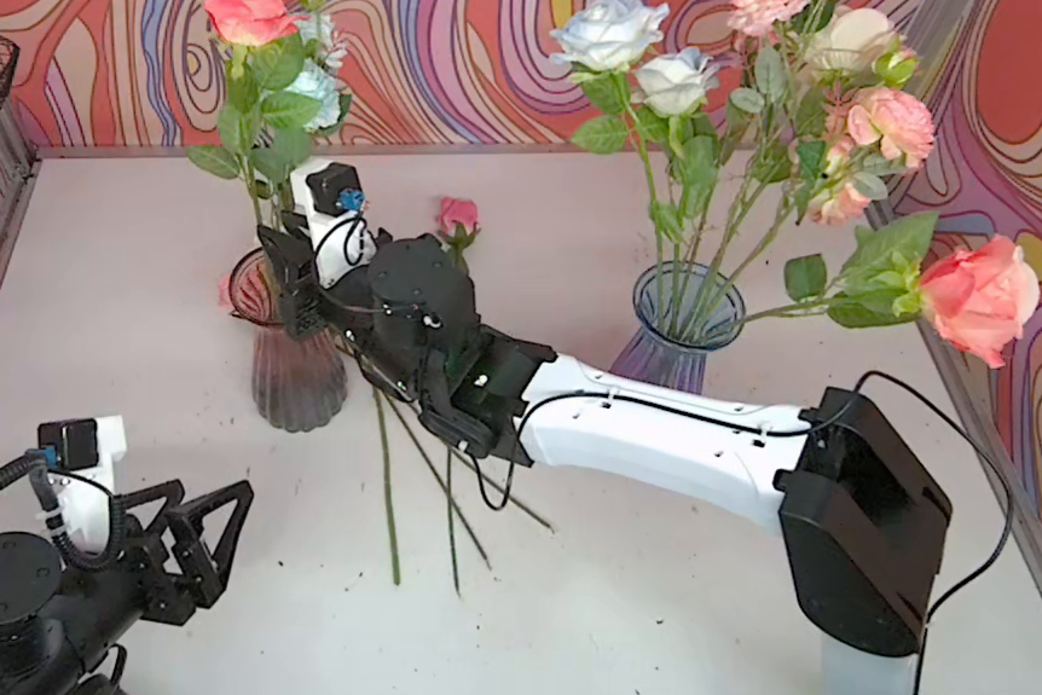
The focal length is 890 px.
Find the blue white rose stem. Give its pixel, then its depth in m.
(670, 90), 0.744 m
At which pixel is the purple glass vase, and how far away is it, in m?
(684, 312), 0.846 m
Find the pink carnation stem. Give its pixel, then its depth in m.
(788, 3), 0.699 m
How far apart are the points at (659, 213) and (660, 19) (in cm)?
17.8
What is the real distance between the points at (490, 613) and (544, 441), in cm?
34.6
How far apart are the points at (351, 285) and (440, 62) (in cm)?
57.4
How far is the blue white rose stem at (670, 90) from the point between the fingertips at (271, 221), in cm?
35.5
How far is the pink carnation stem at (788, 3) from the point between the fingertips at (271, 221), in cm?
45.5
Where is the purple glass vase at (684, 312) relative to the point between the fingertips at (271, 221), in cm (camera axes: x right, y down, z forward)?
38.1, 8.5, 8.7
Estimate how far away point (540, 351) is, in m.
0.63
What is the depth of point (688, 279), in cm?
83.8
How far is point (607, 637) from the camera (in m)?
0.83
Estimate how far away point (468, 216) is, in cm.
112.6
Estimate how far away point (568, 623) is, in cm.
84.3
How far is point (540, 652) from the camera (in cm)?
82.6
